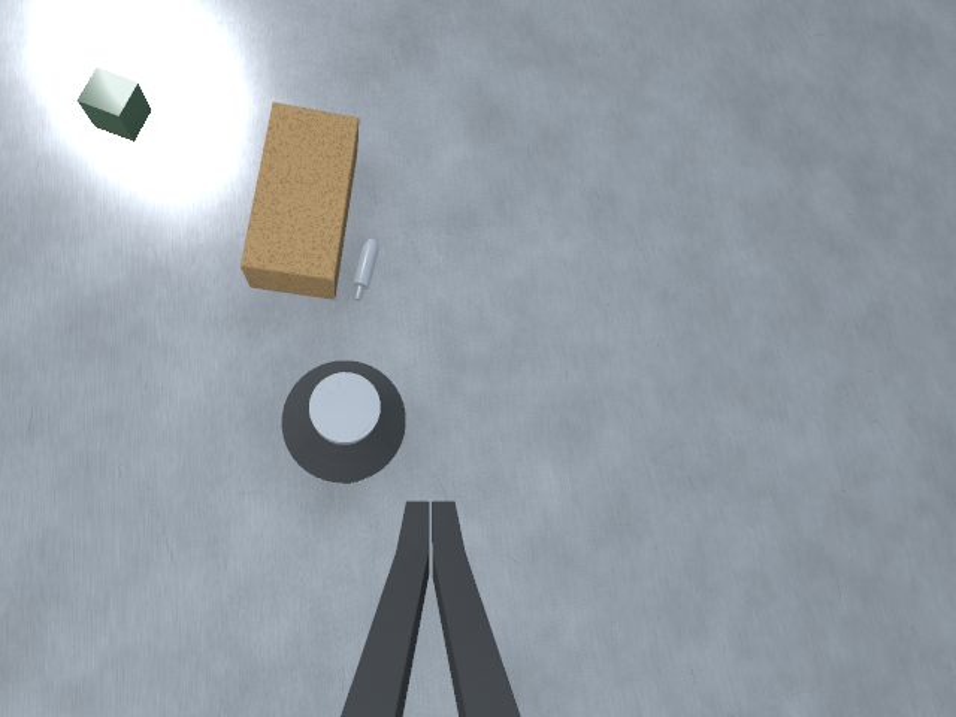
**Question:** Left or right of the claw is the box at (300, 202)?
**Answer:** left

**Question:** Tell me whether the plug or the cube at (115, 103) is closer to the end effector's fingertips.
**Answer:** plug

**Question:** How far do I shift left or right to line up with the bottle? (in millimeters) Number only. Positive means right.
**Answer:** -36

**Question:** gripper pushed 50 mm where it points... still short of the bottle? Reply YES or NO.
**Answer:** YES.

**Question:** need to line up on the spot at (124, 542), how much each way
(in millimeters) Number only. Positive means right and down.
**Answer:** (-195, 148)

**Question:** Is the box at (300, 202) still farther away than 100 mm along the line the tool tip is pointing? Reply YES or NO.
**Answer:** YES.

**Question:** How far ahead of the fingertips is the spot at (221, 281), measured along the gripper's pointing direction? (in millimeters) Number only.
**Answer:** 253

